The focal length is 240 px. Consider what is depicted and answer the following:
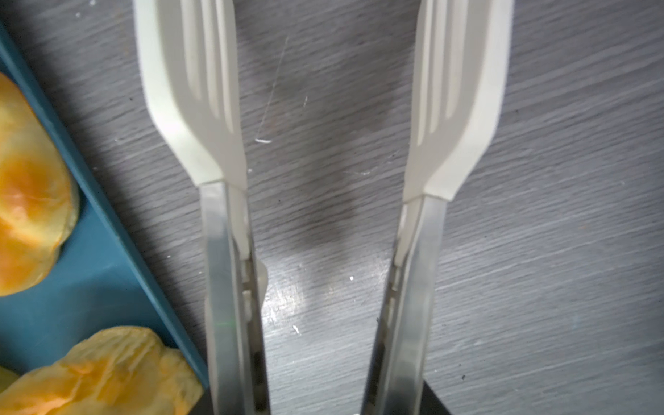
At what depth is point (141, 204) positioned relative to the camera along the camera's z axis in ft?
0.382

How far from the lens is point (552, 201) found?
0.129 meters

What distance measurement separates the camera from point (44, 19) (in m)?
0.098

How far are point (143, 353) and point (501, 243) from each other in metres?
0.184

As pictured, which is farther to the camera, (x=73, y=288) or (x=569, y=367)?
(x=569, y=367)

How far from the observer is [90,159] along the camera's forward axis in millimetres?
111

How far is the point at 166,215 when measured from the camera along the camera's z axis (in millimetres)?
118

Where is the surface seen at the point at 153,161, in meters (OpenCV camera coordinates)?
(-0.086, -0.021, 0.113)

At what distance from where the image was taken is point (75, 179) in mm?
99

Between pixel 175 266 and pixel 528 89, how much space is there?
0.190 metres

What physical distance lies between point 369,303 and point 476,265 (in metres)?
0.060

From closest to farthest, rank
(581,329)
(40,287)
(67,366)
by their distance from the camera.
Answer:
(67,366), (40,287), (581,329)

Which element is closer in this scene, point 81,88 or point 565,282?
point 81,88

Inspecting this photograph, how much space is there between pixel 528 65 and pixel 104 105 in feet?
0.631

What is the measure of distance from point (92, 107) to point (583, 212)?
24.2 centimetres

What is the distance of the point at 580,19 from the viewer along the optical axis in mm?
113

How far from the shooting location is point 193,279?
0.126 m

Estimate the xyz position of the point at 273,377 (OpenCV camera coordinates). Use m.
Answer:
(-0.035, 0.095, 0.143)

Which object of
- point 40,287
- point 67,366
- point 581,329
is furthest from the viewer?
point 581,329

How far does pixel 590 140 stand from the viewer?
0.124 metres

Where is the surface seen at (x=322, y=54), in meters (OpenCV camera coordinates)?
(-0.005, -0.063, 0.109)

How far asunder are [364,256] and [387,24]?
0.331 ft
